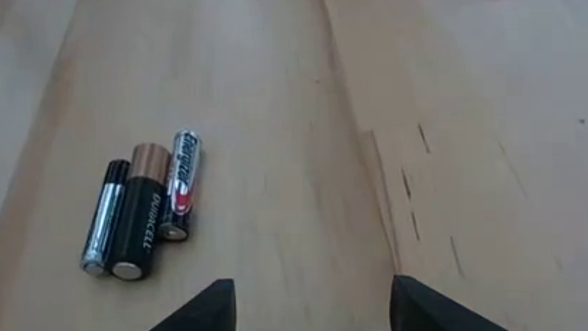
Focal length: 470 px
1. The AA battery near (145, 186): still ahead of the fingertips after they advance 2 centimetres in the direction they face?
Yes.
2. What 3D move, in the hand's own frame, puts the fingertips on the copper-topped battery near (151, 158), in cm?
Left: 4.9 centimetres; up: 1.9 centimetres; forward: 6.1 centimetres.
3. By how much, and which way, is the AA battery near (145, 186) off to the side of the gripper, in cm?
Left: 4.9 centimetres.
